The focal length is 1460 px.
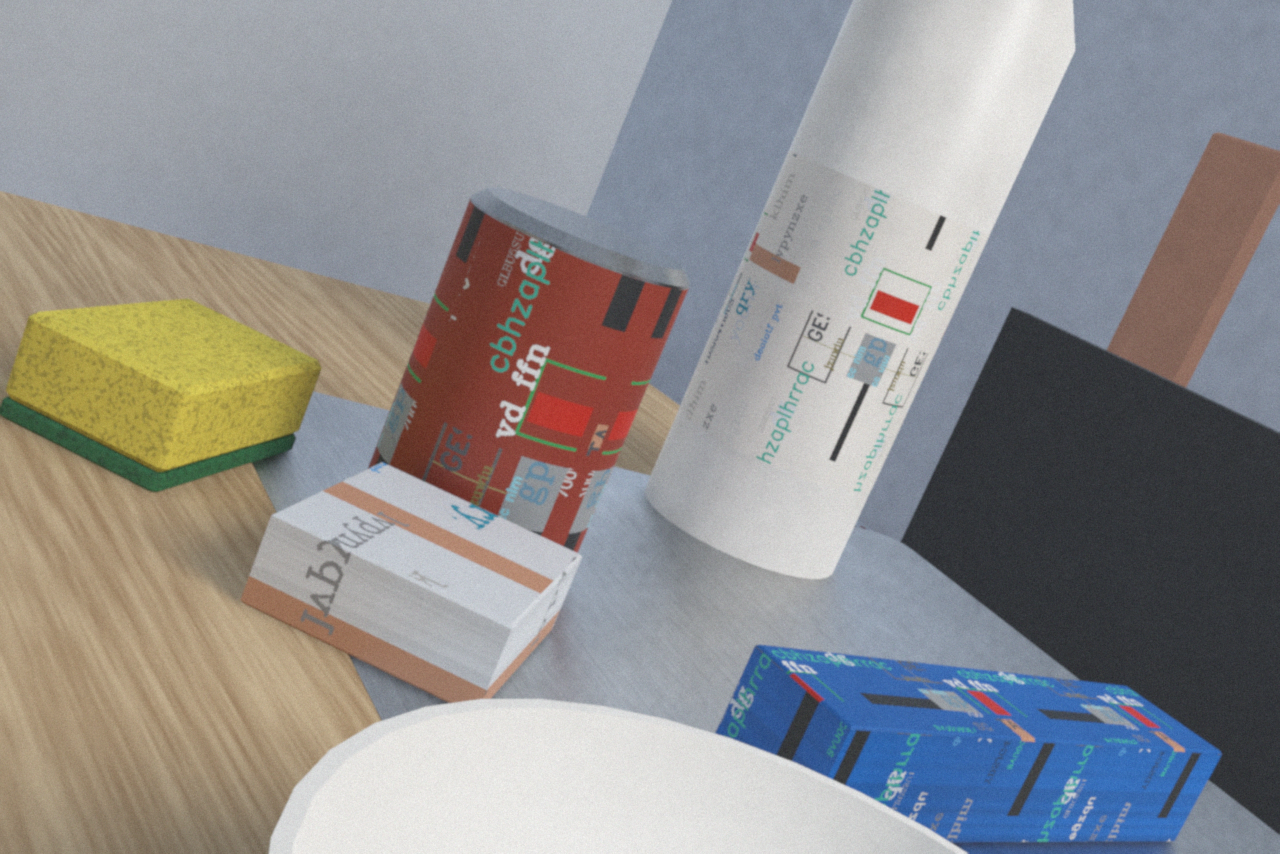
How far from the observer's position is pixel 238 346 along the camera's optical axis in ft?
1.531

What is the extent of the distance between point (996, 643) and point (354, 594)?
0.342m

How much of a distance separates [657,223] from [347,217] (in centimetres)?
478.7

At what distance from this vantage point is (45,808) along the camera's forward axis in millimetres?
264

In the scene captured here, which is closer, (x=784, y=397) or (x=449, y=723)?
(x=449, y=723)

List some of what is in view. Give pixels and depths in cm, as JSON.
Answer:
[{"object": "box", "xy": [412, 582], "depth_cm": 36.3}, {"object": "can", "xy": [532, 362], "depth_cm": 43.2}]

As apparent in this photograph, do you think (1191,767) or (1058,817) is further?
(1191,767)

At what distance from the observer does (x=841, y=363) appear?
22.37 inches

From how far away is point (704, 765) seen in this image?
0.919ft

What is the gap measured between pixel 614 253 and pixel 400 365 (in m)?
0.256

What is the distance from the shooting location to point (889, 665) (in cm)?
41.8

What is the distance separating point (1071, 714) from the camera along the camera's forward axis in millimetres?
444

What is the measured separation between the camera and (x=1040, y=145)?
4.454 meters

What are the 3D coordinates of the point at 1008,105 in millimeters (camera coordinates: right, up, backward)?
(139, 121, -551)

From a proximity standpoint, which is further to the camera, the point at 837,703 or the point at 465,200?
the point at 465,200

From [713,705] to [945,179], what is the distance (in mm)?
232

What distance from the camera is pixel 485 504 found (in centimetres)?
44.3

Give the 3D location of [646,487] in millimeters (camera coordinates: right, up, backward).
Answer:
(3, -26, -626)
